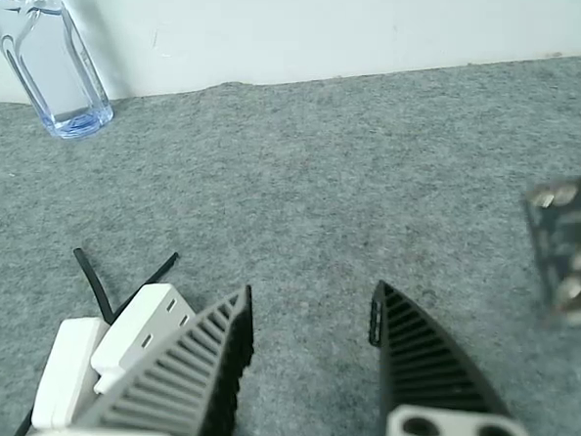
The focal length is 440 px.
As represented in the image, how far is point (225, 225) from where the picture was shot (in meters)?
0.302

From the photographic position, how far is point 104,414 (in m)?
0.080

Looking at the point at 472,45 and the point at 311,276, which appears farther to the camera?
the point at 472,45

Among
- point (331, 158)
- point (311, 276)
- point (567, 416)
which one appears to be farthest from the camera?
point (331, 158)

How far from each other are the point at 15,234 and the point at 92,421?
293 millimetres

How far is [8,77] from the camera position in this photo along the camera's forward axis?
0.450m

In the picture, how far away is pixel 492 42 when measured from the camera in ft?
1.348

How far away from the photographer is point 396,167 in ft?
1.073

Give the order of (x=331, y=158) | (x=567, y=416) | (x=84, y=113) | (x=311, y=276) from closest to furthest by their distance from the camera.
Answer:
1. (x=567, y=416)
2. (x=311, y=276)
3. (x=331, y=158)
4. (x=84, y=113)

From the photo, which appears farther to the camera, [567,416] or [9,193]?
[9,193]

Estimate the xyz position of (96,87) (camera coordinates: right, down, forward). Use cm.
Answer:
(-17.6, -11.8, 40.5)

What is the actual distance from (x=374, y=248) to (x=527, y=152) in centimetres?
14.8

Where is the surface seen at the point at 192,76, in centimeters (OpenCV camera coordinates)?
(-9.8, -14.1, 44.3)

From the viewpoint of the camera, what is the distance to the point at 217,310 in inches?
4.39

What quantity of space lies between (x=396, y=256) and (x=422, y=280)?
22 millimetres

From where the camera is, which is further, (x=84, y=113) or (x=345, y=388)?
(x=84, y=113)

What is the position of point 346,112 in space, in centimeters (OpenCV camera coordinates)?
(5.0, -9.3, 38.9)

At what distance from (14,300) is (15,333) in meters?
0.027

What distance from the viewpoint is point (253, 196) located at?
321 mm

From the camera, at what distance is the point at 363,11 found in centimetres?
39.6

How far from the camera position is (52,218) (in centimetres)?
32.9

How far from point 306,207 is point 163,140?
161 mm
